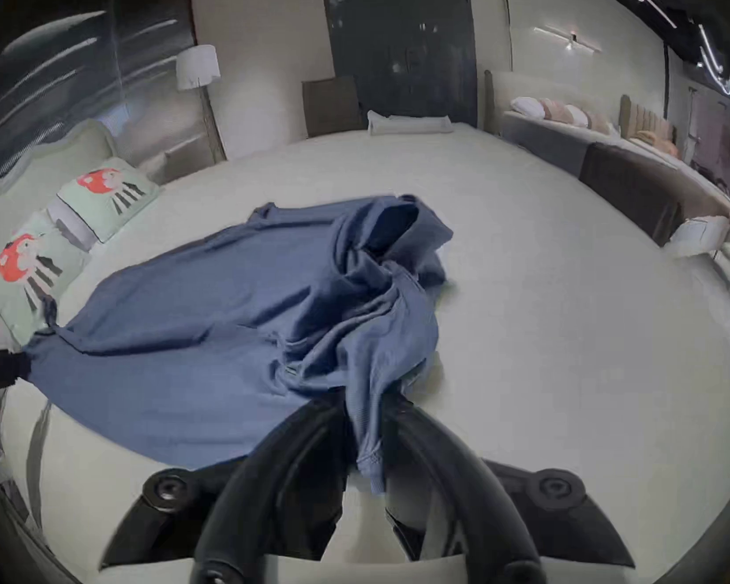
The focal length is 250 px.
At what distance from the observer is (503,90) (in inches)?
66.55

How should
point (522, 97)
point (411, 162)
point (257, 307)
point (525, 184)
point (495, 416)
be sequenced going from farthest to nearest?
point (522, 97)
point (411, 162)
point (525, 184)
point (257, 307)
point (495, 416)

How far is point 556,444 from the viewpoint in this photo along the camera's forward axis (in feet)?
0.355

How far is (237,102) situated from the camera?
1843 millimetres

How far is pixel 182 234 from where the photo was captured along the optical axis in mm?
418

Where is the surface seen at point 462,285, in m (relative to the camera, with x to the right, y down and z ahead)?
(0.090, -0.006, 0.221)

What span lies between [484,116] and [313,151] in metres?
2.462

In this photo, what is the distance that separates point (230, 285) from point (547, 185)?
55.7 cm

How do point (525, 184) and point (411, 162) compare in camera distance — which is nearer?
point (525, 184)

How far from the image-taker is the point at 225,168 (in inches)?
34.03

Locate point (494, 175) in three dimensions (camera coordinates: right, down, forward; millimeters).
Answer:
(256, -228, 417)

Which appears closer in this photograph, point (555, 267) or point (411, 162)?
point (555, 267)

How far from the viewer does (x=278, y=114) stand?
2.008 metres

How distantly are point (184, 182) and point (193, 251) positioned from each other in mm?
944

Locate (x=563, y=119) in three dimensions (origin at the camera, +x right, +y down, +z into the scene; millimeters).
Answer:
(1890, -1622, 1492)

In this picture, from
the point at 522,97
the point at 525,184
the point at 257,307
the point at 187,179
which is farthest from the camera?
the point at 522,97

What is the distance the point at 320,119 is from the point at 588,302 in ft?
5.944

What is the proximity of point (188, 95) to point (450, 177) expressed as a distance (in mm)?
2687

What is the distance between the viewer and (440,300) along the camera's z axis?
210 mm

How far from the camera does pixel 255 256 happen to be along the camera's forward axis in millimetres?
271

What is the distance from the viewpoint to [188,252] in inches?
12.91

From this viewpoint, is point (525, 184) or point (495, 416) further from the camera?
point (525, 184)

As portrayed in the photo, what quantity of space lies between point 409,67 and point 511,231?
261.2cm
